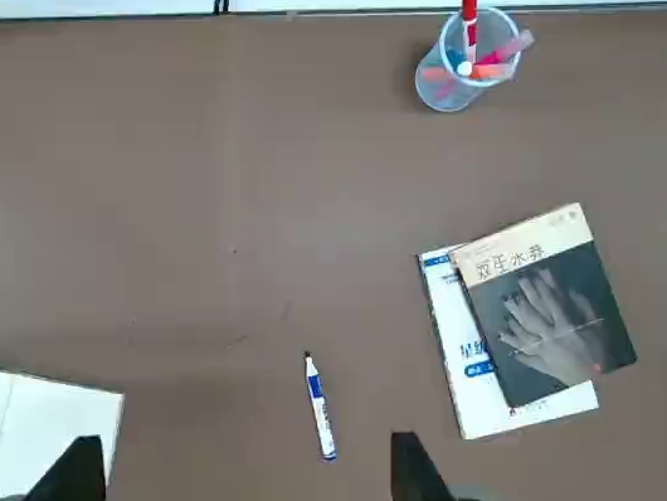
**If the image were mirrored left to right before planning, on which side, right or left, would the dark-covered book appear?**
Left

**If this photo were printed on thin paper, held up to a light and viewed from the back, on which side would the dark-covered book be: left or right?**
Left

